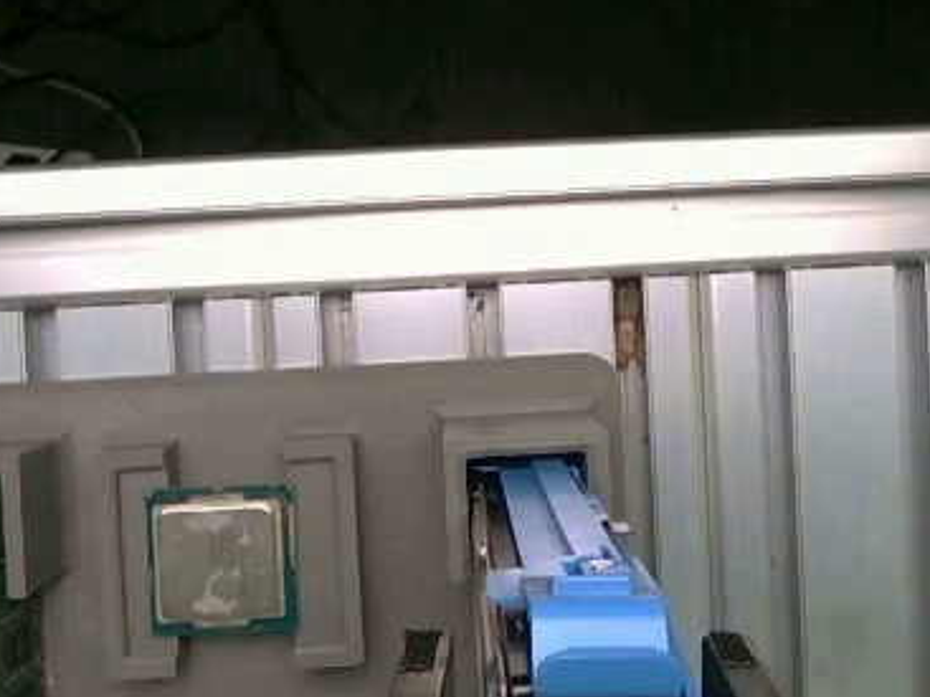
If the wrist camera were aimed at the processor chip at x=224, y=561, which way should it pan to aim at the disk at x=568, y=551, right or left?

right

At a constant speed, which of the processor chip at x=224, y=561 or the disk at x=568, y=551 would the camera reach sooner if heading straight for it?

the disk

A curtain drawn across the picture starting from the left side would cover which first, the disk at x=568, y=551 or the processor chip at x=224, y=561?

the processor chip

